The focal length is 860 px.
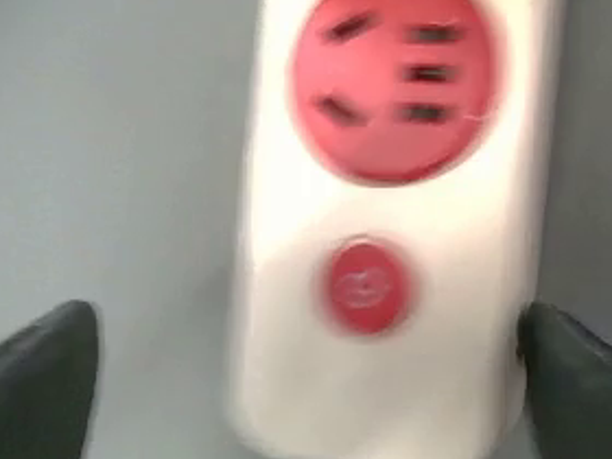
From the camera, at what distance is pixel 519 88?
5.10 inches

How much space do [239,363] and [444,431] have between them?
0.04m

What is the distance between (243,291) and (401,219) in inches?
1.21

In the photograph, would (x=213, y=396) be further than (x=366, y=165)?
Yes

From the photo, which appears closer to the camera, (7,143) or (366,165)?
(366,165)

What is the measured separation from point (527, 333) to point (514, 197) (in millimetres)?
26

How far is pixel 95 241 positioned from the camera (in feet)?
0.63

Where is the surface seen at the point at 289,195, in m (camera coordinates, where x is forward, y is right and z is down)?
(0.145, -0.003, -0.006)

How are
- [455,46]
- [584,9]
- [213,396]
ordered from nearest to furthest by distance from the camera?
[455,46], [584,9], [213,396]

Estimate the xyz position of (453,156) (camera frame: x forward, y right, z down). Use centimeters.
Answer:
(13.2, 2.3, -1.1)

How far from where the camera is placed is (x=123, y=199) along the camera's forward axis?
0.622ft

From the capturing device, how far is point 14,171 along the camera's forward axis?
0.657 ft

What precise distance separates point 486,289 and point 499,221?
0.01 meters

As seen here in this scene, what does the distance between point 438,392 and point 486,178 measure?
0.114ft

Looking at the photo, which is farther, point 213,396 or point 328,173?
point 213,396

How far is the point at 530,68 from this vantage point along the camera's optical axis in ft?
0.42

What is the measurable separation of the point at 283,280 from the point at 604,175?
0.201 feet

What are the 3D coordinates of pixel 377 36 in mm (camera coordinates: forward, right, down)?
(135, 11, -31)

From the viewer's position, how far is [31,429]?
0.377ft

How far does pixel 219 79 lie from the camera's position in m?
0.18

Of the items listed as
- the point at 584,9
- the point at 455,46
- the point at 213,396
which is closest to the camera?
the point at 455,46

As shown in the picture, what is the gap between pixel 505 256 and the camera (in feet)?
0.43

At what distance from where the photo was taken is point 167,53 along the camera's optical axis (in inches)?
7.30
